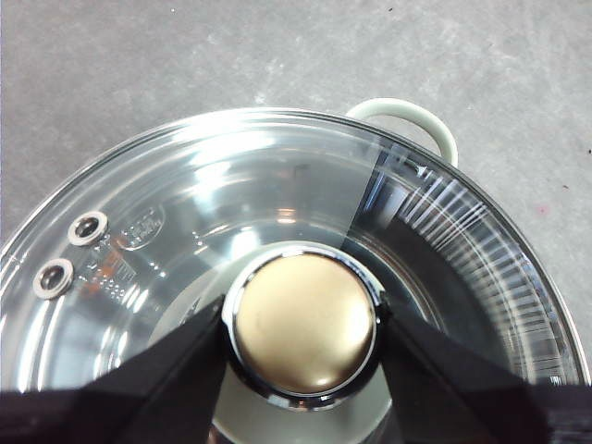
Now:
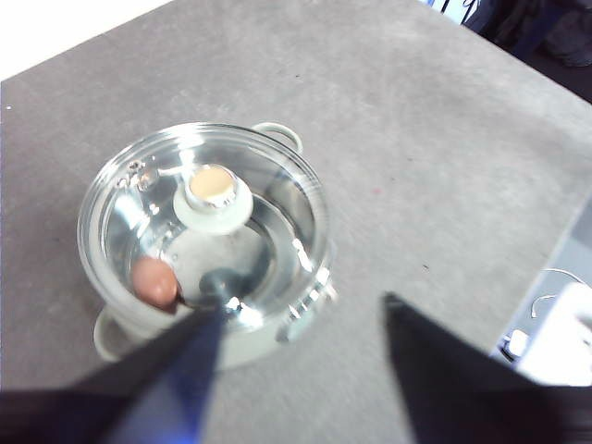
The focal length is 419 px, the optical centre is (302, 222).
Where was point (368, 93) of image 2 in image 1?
[507, 37]
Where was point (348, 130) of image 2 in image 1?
[481, 101]
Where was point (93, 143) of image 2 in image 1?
[66, 129]
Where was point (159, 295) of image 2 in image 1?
out of view
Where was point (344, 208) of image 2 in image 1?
hidden
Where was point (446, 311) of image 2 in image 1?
out of view
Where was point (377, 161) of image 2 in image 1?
[536, 154]
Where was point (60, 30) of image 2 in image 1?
out of view
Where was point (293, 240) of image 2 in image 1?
hidden
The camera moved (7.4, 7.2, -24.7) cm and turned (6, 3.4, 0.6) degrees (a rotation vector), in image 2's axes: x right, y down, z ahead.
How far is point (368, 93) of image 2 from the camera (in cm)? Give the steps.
In image 1: (507, 37)
Lens distortion: small
Corrected for the turn = (507, 37) rotated by (-6, -3.4, -0.6) degrees = (468, 89)
Shift in x = 468 - 368 = 100 px
Pixels from centre = 468 - 302 = 166 px
Depth = (focal length * move right - pixels from centre * move ahead) / shift = (419 * 7.4 - 166 * (-24.7)) / 100 = (3100.6 - (-4100.2)) / 100 = 7200.8 / 100 = 72.0 cm
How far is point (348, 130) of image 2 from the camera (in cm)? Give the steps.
In image 1: (481, 101)
Lens distortion: small
Corrected for the turn = (481, 101) rotated by (-6, -3.4, -0.6) degrees = (447, 148)
Shift in x = 447 - 348 = 99 px
Pixels from centre = 447 - 302 = 145 px
Depth = (focal length * move right - pixels from centre * move ahead) / shift = (419 * 7.4 - 145 * (-24.7)) / 99 = (3100.6 - (-3581.5)) / 99 = 6682.1 / 99 = 67.5 cm
